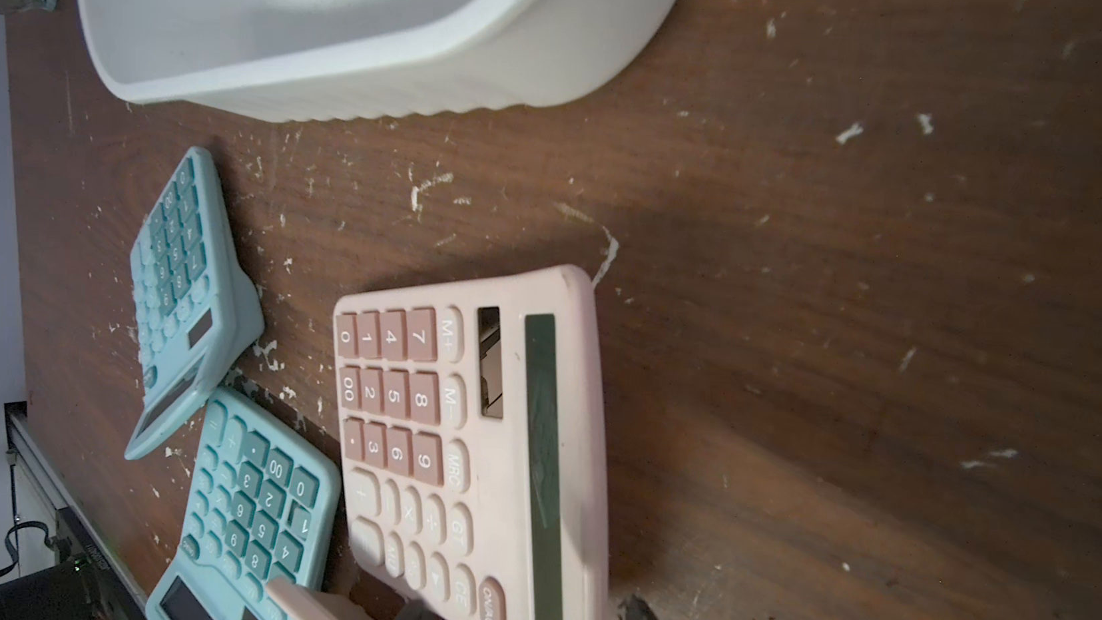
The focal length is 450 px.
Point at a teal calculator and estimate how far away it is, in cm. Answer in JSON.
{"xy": [200, 320], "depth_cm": 24.0}
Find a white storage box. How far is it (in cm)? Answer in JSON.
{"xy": [298, 64], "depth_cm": 11.3}
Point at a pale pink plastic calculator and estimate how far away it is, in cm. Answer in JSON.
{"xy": [467, 364], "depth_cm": 14.8}
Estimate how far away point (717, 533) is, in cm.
13.7
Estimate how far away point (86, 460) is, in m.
0.445
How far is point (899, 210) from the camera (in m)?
0.106
